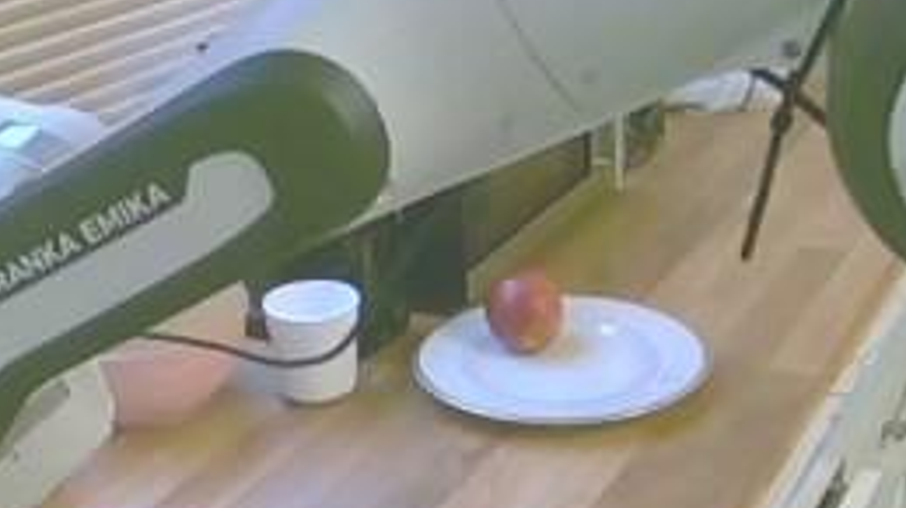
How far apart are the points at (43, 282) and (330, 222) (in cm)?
10.1
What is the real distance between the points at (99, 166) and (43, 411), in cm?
30.5
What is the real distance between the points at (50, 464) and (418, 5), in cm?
39.4
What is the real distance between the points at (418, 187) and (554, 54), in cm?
6.2
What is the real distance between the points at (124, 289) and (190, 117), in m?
0.065
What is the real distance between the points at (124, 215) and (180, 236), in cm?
1.9
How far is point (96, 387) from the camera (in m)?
0.753
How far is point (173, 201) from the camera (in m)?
0.441
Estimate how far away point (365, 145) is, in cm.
42.9
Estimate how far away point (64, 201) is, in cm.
45.1
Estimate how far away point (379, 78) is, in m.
0.429
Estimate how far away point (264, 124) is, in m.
0.426
